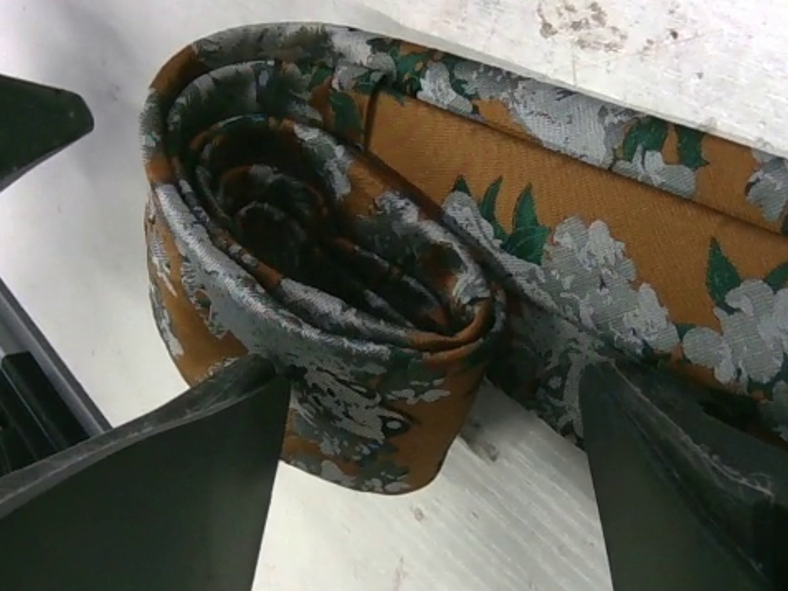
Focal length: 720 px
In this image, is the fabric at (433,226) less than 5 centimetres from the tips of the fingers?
Yes.
